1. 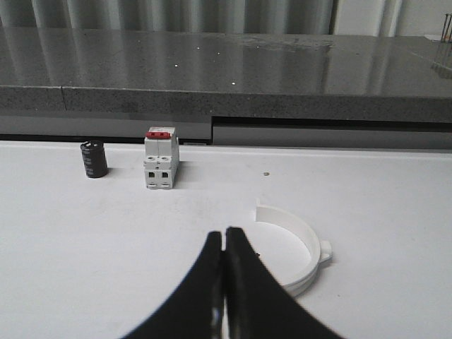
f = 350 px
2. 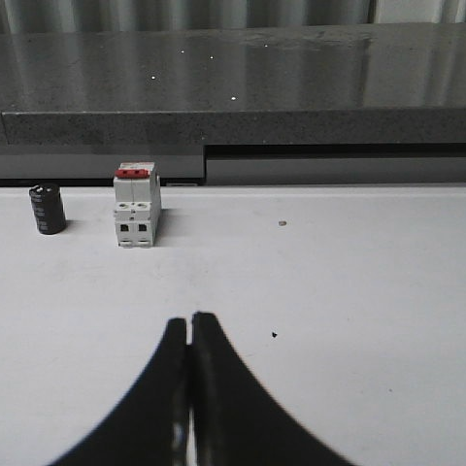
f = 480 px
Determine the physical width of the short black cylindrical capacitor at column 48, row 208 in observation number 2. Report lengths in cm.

2.8

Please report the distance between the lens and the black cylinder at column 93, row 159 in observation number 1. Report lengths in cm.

47.6

